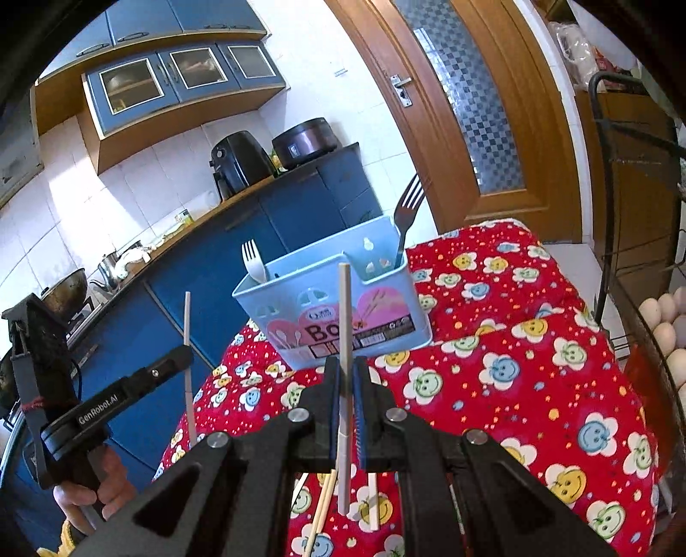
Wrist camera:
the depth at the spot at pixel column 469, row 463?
Close to 5.5 cm.
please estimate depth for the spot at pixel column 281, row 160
Maybe 122.6 cm.
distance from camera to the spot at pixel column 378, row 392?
Depth: 9.3 cm.
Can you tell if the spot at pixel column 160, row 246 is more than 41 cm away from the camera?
yes
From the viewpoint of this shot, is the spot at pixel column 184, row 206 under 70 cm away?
no
